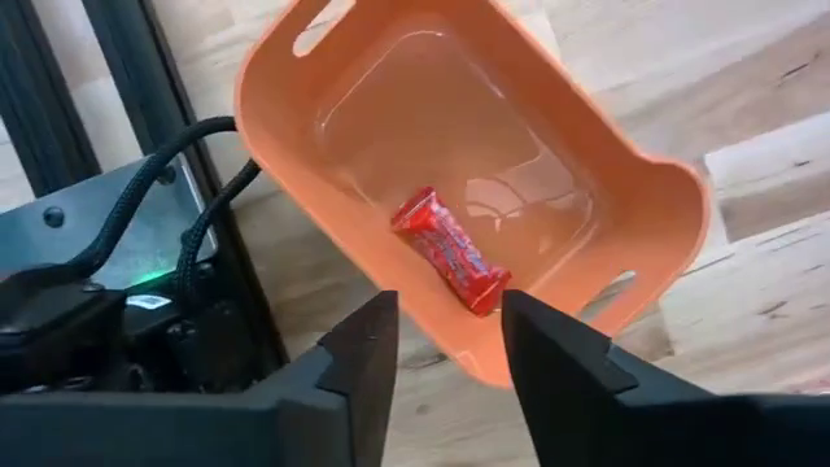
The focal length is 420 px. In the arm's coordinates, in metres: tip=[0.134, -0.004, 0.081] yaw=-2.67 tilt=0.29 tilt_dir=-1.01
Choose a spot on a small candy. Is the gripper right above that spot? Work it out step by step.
Small candy: pixel (424, 222)
Where the gripper would land: (445, 266)
Offset right in the picture ~ -0.010 m
Offset up in the picture ~ 0.021 m
Picture right, in the arm's axes = (cos(yaw), sin(yaw)) = (cos(-2.67), sin(-2.67)) = (-0.891, -0.454)
Picture up, in the arm's axes = (-sin(yaw), cos(yaw)) = (0.454, -0.891)
Move = offset right * picture right + offset up * picture up = -0.010 * (-0.891, -0.454) + 0.021 * (0.454, -0.891) = (0.018, -0.014) m
Target = tip + move = (0.134, -0.004) + (0.018, -0.014) = (0.152, -0.018) m
Distance to move = sqrt(0.018**2 + (-0.014)**2) = 0.023 m
Lined up (within 0.02 m)? 0.023 >= 0.02, so no
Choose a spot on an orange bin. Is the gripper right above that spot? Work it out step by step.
Orange bin: pixel (424, 101)
Where the gripper would land: (445, 266)
Offset right in the picture ~ -0.010 m
Offset up in the picture ~ 0.077 m
Picture right, in the arm's axes = (cos(yaw), sin(yaw)) = (cos(-2.67), sin(-2.67)) = (-0.891, -0.454)
Picture up, in the arm's axes = (-sin(yaw), cos(yaw)) = (0.454, -0.891)
Move = offset right * picture right + offset up * picture up = -0.010 * (-0.891, -0.454) + 0.077 * (0.454, -0.891) = (0.044, -0.064) m
Target = tip + move = (0.134, -0.004) + (0.044, -0.064) = (0.178, -0.068) m
Distance to move = sqrt(0.044**2 + (-0.064)**2) = 0.078 m
Lined up (within 0.02 m)? 0.078 >= 0.02, so no
